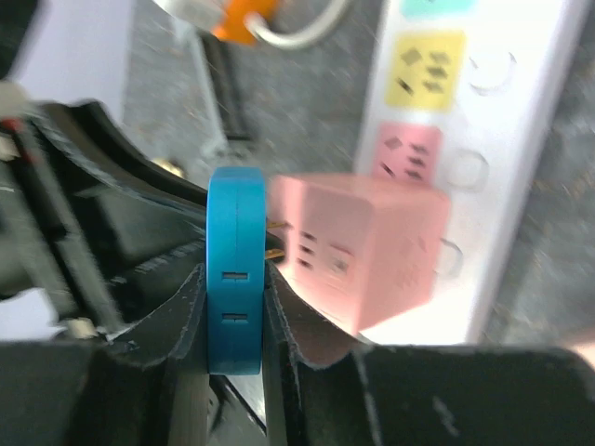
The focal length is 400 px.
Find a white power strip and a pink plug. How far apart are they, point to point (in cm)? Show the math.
White power strip: pixel (473, 55), depth ≈ 17.2 cm
Pink plug: pixel (362, 232), depth ≈ 15.4 cm
Gap across the image ≈ 9.3 cm
Depth gap = 17.2 − 15.4 = 1.8 cm
Straight-line distance = √(gap across the image² + depth gap²) = √(9.3² + 1.8²) = 9.5 cm
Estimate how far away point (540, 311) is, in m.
0.19
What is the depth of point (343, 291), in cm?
16.3
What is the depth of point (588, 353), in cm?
15.2
